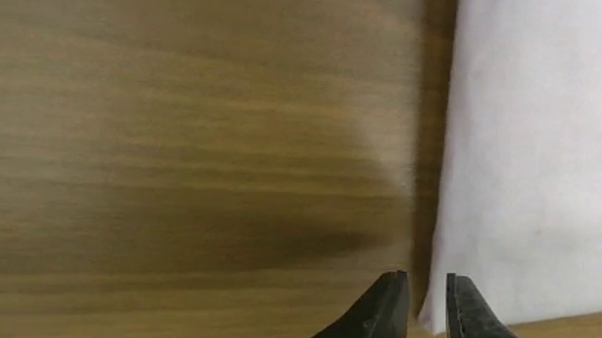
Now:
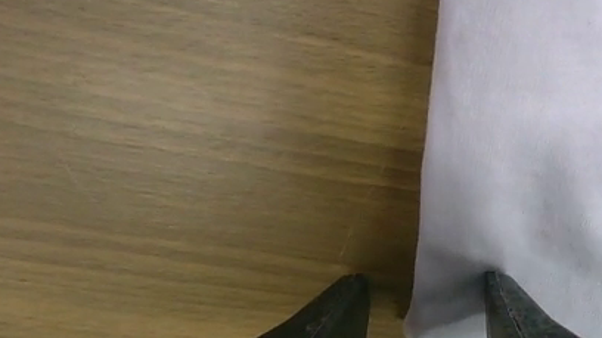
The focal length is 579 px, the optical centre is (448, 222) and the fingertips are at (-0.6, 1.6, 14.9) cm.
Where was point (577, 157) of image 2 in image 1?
[562, 156]
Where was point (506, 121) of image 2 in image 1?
[512, 137]
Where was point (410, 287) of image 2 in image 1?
[426, 284]
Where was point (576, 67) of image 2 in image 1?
[562, 88]
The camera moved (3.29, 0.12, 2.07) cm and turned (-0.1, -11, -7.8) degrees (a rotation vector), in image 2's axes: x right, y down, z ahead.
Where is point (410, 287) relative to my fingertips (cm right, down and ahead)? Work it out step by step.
Match in image 1: (426, 284)
Lens distortion: small
Without the rotation = (426, 284) rotated by (0.1, 11, 7.8) degrees = (529, 288)
Shift in x = 529 − 410 = 119 px
Pixels from centre = 529 − 448 = 81 px
Depth = (focal length × move right − pixels from centre × move ahead) ÷ shift = (579 × 3.29 − 81 × 2.07) ÷ 119 = (1904.91 − 167.67) ÷ 119 = 1737.24 ÷ 119 = 14.6 cm
Right of the camera = (x − centre x) × depth ÷ focal length = (410 − 448) × 14.6 ÷ 579 = -1.0 cm
Down from the camera = (y − centre y) × depth ÷ focal length = (287 − 222) × 14.6 ÷ 579 = 1.6 cm
Offset = (right, down, depth) − fingertips = (-1.0, 1.6, 14.6) − (-0.6, 1.6, 14.9) = (-0.4, 0.0, -0.3) cm
If I closed now, would that point be between the fingertips? yes
